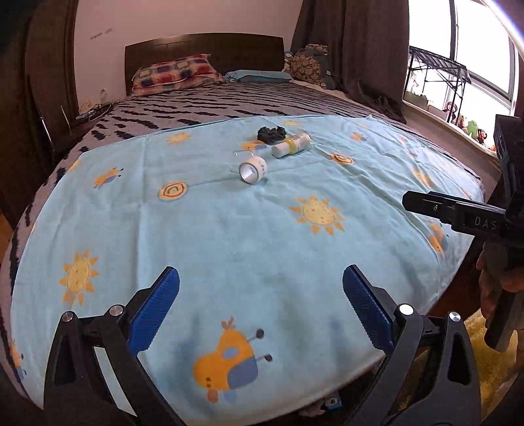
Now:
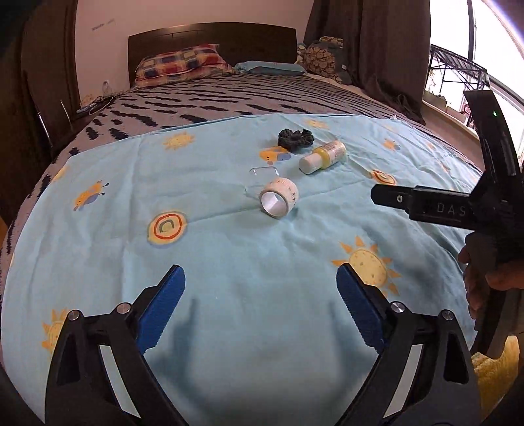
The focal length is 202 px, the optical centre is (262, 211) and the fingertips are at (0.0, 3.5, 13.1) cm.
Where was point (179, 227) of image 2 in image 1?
[182, 190]
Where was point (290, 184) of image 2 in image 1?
[260, 159]
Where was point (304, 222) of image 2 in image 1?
[272, 186]
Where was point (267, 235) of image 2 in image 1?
[243, 193]
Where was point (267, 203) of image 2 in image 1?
[244, 174]
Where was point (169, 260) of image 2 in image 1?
[175, 208]
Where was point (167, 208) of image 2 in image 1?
[172, 180]
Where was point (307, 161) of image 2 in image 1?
[277, 148]
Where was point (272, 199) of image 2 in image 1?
[247, 171]
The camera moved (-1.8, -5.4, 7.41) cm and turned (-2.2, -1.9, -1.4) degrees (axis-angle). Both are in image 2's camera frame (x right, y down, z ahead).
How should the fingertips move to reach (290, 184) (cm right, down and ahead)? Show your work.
Same point in image 1: (260, 159)
Lens distortion: small
Corrected for the turn = (260, 159) rotated by (2.2, 1.9, 1.4) degrees = (268, 151)
Parallax in y = 151 - 184 = -33 px
Pixels from centre = 151 - 211 = -60 px
Depth = (focal length · move down - pixels from centre · move ahead) / parallax = (202 · (-5.4) - (-60) · 7.41) / (-33) = (-1090.8 - (-444.6)) / (-33) = -646.2 / (-33) = 19.6 cm
Right of the camera = (x - centre x) · depth / focal length = (290 - 262) · 19.6 / 202 = 2.7 cm
Down from the camera = (y - centre y) · depth / focal length = (184 - 211) · 19.6 / 202 = -2.6 cm
Offset = (right, down, depth) - fingertips = (2.7, -2.6, 19.6) - (0.0, 3.5, 13.1) = (2.7, -6.1, 6.5) cm
Between the fingers? no
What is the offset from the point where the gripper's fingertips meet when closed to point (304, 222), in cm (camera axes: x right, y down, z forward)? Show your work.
Same point in image 1: (272, 186)
Lens distortion: small
Corrected for the turn = (272, 186) rotated by (2.2, 1.9, 1.4) degrees = (280, 178)
Parallax in y = 178 - 222 = -44 px
Pixels from centre = 178 - 211 = -33 px
Depth = (focal length · move down - pixels from centre · move ahead) / parallax = (202 · (-5.4) - (-33) · 7.41) / (-44) = (-1090.8 - (-244.53)) / (-44) = -846.27 / (-44) = 19.2 cm
Right of the camera = (x - centre x) · depth / focal length = (304 - 262) · 19.2 / 202 = 4.0 cm
Down from the camera = (y - centre y) · depth / focal length = (222 - 211) · 19.2 / 202 = 1.0 cm
Offset = (right, down, depth) - fingertips = (4.0, 1.0, 19.2) - (0.0, 3.5, 13.1) = (4.0, -2.5, 6.1) cm
Between the fingers? no
